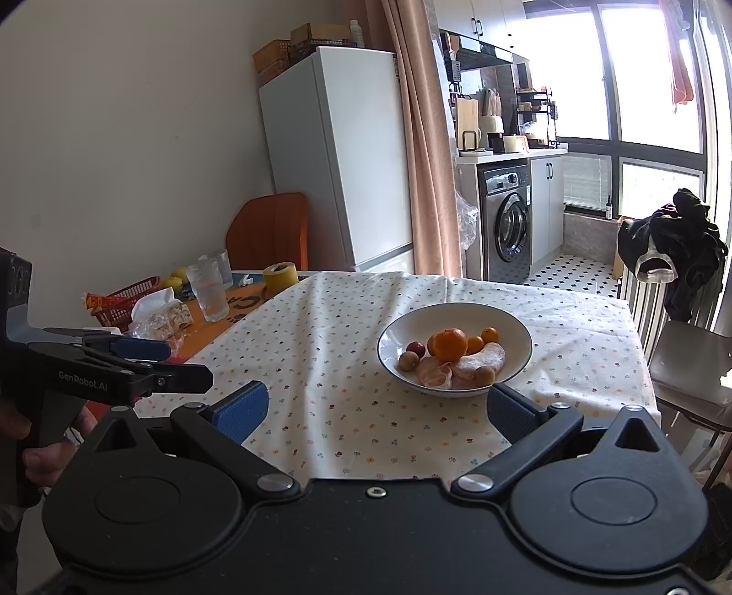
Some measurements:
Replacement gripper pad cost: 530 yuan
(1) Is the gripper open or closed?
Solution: The gripper is open.
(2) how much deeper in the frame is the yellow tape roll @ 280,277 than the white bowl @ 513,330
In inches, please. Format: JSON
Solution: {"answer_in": 12.4}
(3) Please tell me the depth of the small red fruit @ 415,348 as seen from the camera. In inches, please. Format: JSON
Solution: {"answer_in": 18.0}
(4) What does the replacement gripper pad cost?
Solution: 530 yuan
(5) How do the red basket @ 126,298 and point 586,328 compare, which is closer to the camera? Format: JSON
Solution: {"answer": "point 586,328"}
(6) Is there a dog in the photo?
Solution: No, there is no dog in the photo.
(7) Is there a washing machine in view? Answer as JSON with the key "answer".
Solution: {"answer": "yes"}
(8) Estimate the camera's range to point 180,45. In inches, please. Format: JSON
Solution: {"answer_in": 39.6}
